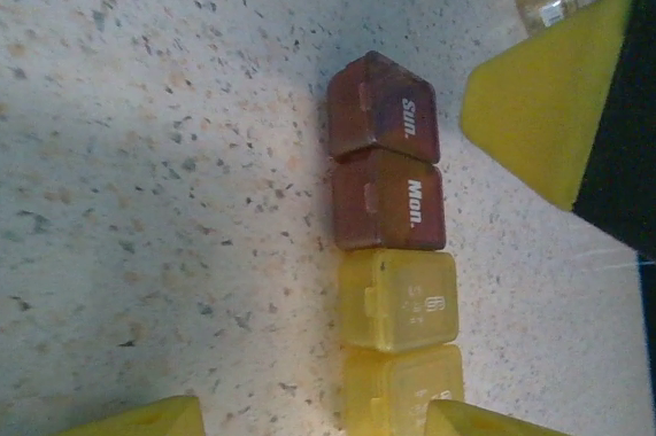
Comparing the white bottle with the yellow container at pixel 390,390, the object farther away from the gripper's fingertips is the white bottle.
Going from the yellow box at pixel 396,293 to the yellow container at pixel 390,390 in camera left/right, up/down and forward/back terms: 0.2 cm left, 2.6 cm down and 0.3 cm back.
